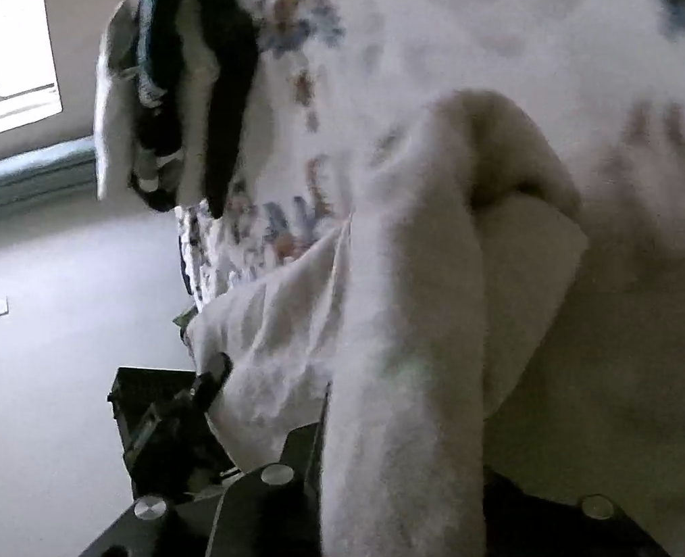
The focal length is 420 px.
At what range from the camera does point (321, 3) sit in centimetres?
24.6

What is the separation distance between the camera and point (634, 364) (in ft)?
0.38

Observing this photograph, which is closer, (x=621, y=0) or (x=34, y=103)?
(x=621, y=0)

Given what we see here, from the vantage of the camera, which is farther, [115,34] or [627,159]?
[115,34]

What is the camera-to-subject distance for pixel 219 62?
40.1 cm

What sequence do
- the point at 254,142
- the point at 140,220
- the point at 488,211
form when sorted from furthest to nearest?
1. the point at 140,220
2. the point at 254,142
3. the point at 488,211

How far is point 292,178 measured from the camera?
1.155 feet

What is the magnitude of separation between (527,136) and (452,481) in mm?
87

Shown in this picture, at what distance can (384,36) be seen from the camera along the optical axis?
0.654ft

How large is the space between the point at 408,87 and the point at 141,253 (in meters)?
2.14

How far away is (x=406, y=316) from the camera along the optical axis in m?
0.08

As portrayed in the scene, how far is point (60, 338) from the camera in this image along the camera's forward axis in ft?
5.20

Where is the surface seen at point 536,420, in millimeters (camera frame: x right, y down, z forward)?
(80, 60, 154)

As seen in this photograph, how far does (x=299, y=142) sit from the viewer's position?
0.32 metres

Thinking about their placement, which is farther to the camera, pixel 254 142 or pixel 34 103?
pixel 34 103

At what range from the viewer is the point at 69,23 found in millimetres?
1232

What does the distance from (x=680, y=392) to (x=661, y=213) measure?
0.06 m

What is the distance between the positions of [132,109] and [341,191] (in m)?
0.33

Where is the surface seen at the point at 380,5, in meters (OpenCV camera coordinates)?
(0.018, -0.150, 0.194)

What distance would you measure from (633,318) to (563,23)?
10.5 centimetres

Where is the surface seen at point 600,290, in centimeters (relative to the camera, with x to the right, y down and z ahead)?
(8.8, 0.4, 12.4)

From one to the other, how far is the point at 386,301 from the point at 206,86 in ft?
1.40

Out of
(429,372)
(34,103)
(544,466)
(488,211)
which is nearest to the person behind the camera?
(429,372)
